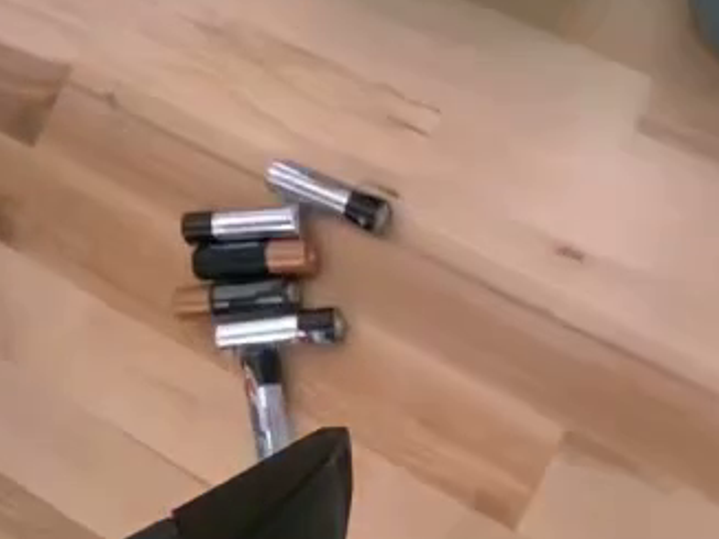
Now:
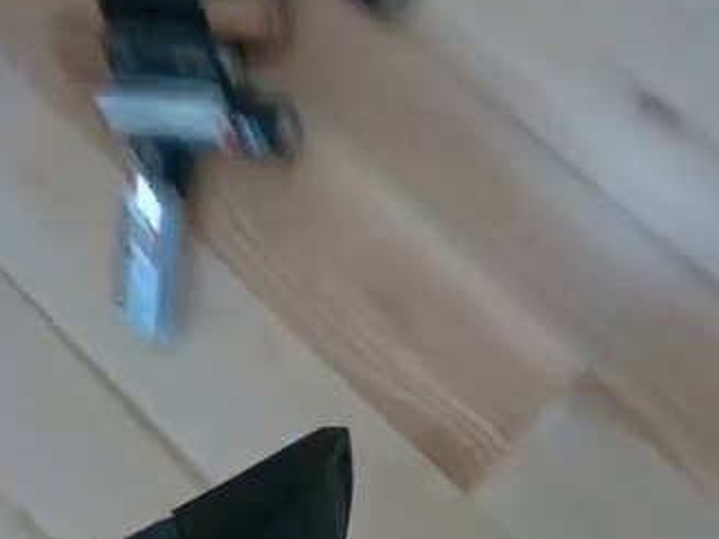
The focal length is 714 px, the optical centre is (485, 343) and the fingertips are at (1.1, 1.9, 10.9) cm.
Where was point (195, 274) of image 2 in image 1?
[296, 429]
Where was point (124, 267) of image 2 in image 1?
[260, 444]
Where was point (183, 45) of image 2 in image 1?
[255, 284]
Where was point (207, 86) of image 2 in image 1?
[280, 309]
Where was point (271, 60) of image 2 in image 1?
[316, 281]
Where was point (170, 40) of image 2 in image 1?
[248, 285]
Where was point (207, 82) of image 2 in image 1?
[279, 306]
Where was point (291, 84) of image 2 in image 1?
[332, 293]
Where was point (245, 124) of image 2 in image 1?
[308, 324]
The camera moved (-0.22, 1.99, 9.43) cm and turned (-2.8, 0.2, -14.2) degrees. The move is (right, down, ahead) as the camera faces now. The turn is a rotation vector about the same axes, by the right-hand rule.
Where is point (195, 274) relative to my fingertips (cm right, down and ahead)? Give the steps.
In image 1: (296, 429)
Lens distortion: small
Without the rotation = (296, 429) rotated by (2.8, -0.2, 14.2) degrees = (283, 345)
Disparity in x = 283 - 195 = 88 px
Pixels from centre = 283 - 485 = -202 px
Depth = (focal length * move right - pixels from centre * move ahead) / disparity = (714 * (-0.22) - (-202) * 9.43) / 88 = (-157.08 - (-1904.86)) / 88 = 1747.78 / 88 = 19.9 cm
Right of the camera = (x - centre x) * depth / focal length = (195 - 485) * 19.9 / 714 = -8.1 cm
Down from the camera = (y - centre y) * depth / focal length = (274 - 343) * 19.9 / 714 = -1.9 cm
Offset = (right, down, depth) - fingertips = (-8.1, -1.9, 19.9) - (1.1, 1.9, 10.9) = (-9.2, -3.8, 9.0) cm
Between the fingers? no
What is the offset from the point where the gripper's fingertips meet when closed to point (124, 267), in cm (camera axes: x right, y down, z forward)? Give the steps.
In image 1: (260, 444)
Lens distortion: small
Without the rotation = (260, 444) rotated by (2.8, -0.2, 14.2) degrees = (245, 351)
Disparity in x = 245 - 124 = 121 px
Pixels from centre = 245 - 485 = -240 px
Depth = (focal length * move right - pixels from centre * move ahead) / disparity = (714 * (-0.22) - (-240) * 9.43) / 121 = (-157.08 - (-2263.2)) / 121 = 2106.12 / 121 = 17.4 cm
Right of the camera = (x - centre x) * depth / focal length = (124 - 485) * 17.4 / 714 = -8.8 cm
Down from the camera = (y - centre y) * depth / focal length = (267 - 343) * 17.4 / 714 = -1.9 cm
Offset = (right, down, depth) - fingertips = (-8.8, -1.9, 17.4) - (1.1, 1.9, 10.9) = (-9.9, -3.8, 6.5) cm
Between the fingers? no
